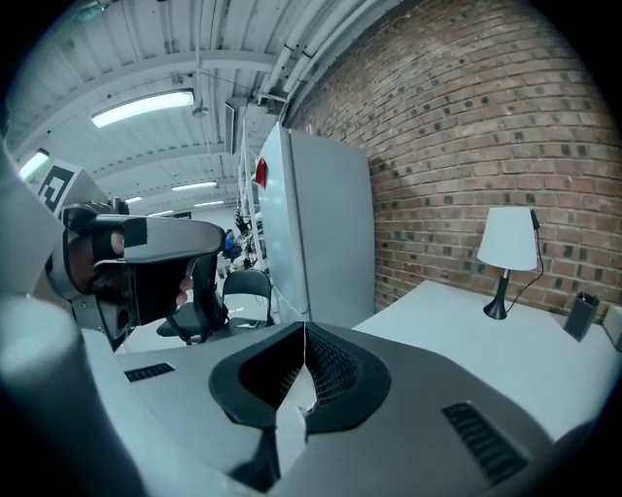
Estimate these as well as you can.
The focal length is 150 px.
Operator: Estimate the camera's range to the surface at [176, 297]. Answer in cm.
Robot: 10.2 cm
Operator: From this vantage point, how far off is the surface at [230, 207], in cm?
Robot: 440.5 cm
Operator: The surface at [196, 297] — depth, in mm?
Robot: 857 mm
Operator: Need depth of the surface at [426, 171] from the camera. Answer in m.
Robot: 0.544 m
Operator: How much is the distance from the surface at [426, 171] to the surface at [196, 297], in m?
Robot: 1.563 m
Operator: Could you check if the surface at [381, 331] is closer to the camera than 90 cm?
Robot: Yep
